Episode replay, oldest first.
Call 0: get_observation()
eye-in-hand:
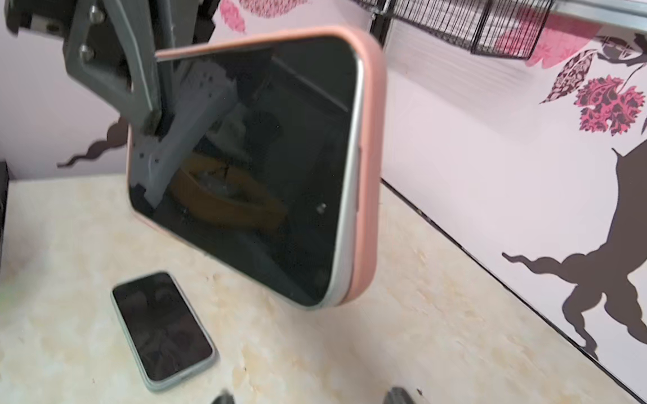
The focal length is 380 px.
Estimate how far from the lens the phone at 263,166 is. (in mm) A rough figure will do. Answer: 120
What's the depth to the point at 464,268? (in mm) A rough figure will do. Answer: 689
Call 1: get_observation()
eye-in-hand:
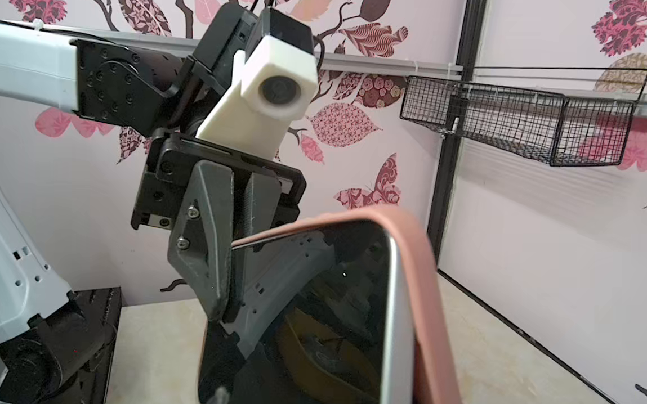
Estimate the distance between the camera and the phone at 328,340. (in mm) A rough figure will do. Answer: 97
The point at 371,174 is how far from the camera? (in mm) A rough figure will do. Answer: 885
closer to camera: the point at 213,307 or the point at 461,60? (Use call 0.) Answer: point at 213,307
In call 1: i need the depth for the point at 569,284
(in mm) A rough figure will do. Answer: 690
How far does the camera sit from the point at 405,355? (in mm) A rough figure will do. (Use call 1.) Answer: 76
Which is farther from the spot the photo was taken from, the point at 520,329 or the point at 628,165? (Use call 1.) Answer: point at 520,329
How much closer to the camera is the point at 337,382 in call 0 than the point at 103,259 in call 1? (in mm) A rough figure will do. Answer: 281
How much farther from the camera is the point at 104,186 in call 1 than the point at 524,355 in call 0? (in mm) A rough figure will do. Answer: 135
